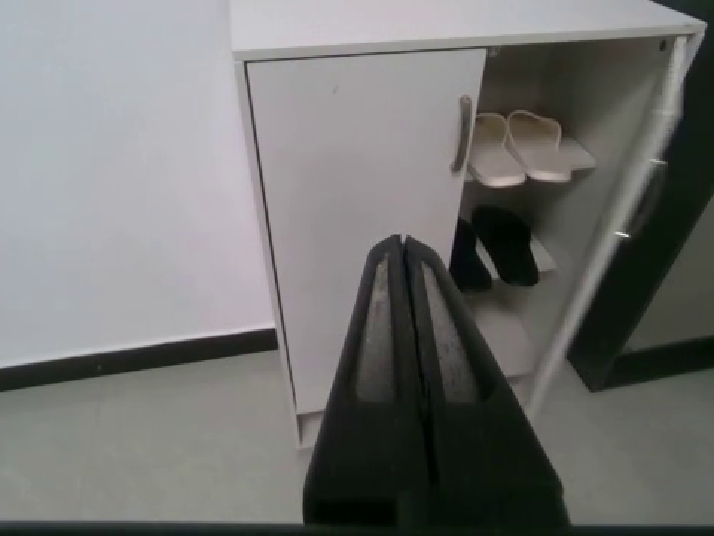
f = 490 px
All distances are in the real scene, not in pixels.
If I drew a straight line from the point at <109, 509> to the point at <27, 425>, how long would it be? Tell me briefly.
approx 293 millimetres
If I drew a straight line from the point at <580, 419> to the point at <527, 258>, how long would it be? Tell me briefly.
approx 445 millimetres
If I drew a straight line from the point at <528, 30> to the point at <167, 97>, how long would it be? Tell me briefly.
approx 524 millimetres
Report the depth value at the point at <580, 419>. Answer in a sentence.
It's 1067 millimetres away.
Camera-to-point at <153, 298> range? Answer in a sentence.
The depth is 1005 millimetres.
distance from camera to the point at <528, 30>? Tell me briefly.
Depth: 498 millimetres.
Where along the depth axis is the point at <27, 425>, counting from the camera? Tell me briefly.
Somewhere near 1028 millimetres.
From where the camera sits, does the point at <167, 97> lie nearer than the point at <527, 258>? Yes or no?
yes
